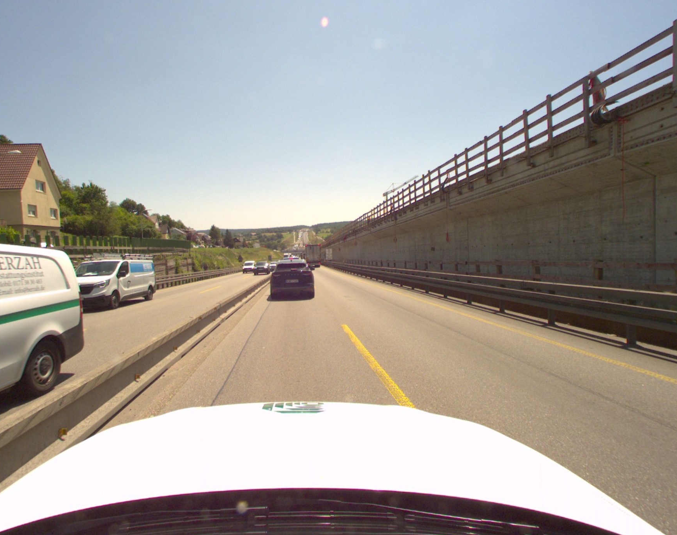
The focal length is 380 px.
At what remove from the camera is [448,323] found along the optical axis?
9.09 m

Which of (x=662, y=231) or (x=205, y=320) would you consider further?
(x=662, y=231)

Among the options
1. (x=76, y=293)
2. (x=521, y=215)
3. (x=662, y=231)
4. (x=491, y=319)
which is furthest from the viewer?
(x=521, y=215)

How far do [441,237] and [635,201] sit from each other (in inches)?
519

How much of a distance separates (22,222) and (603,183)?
43.5 metres

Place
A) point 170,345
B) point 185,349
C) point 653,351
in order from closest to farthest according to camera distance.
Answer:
point 170,345
point 185,349
point 653,351

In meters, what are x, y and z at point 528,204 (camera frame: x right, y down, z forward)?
(7.09, -2.38, 15.48)

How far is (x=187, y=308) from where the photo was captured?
12.9m

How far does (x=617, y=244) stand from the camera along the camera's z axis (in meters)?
11.8

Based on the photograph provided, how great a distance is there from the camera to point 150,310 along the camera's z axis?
12.7 meters

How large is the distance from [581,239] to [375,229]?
2499 cm

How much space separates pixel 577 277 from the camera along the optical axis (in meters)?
13.3

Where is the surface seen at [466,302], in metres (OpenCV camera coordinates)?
(4.11, 1.14, 13.26)

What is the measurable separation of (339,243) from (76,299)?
66562 millimetres

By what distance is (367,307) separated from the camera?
1218cm

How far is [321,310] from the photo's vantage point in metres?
11.6

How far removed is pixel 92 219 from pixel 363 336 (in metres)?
76.2

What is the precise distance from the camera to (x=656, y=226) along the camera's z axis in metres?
10.6

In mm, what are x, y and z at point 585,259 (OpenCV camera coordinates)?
(7569, -253, 12961)

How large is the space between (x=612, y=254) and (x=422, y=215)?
12901mm

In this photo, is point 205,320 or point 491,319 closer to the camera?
point 205,320

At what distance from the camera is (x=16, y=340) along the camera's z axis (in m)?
3.68

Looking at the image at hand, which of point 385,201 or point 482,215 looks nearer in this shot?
point 482,215
